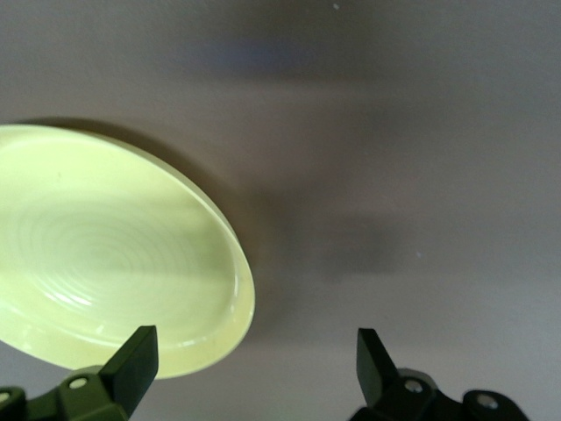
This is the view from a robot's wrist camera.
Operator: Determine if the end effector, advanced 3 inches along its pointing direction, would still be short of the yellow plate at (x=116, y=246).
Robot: Nope.
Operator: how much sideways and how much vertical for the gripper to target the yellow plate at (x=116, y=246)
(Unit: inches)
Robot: Left: 3.4 inches and up: 1.4 inches.
